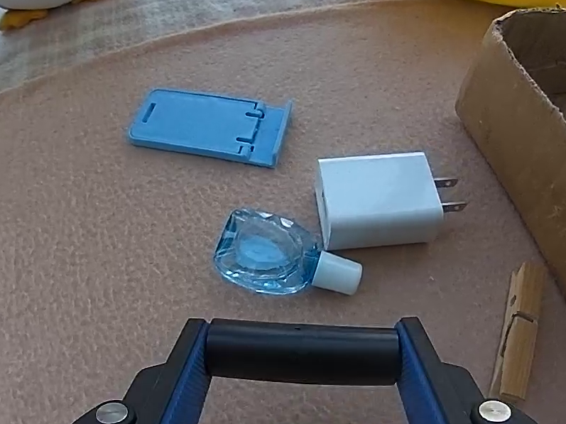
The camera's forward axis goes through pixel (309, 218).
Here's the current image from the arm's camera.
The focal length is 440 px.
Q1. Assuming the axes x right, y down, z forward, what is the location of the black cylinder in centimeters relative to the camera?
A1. (0.0, 3.6, 10.8)

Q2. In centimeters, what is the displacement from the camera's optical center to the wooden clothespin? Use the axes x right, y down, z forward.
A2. (8.4, 4.5, 15.1)

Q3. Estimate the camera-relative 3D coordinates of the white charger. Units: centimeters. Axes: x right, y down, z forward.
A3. (2.8, -0.5, 16.5)

